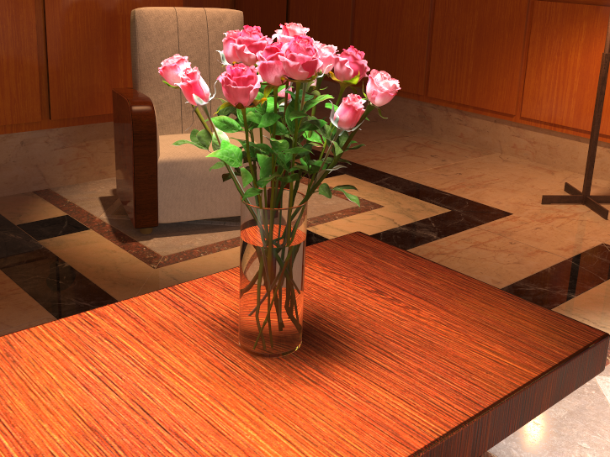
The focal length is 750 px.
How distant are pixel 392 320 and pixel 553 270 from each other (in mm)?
1861

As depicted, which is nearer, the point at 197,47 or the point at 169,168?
the point at 169,168

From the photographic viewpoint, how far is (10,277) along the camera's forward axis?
115 inches

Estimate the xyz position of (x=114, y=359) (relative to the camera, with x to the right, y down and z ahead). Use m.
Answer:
(-0.34, 0.23, 1.36)

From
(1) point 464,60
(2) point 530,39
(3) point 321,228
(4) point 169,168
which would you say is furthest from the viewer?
(1) point 464,60

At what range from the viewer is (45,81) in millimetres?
3744

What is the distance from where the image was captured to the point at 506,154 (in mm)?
5018

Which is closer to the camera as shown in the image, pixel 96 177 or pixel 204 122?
pixel 204 122

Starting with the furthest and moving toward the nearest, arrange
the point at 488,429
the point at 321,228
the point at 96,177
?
the point at 96,177
the point at 321,228
the point at 488,429

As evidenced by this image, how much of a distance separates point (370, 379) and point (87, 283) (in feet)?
6.01

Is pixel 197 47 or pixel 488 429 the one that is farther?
pixel 197 47

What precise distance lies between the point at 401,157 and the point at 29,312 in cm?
279

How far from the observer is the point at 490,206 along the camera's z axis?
13.0 feet

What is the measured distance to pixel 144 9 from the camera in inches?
138

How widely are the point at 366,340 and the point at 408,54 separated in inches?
169

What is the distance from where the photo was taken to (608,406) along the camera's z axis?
7.29 ft

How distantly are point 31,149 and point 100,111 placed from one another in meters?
0.40

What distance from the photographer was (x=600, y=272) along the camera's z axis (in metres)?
3.16

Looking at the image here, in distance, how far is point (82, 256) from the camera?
3.13 m

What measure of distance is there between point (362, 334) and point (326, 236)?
1.98 m

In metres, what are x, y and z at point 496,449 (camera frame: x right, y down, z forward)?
(0.51, 0.59, 2.02)

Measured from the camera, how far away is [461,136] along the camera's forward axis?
528 cm

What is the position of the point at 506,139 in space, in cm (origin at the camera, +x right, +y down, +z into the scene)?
(137, -60, 500)
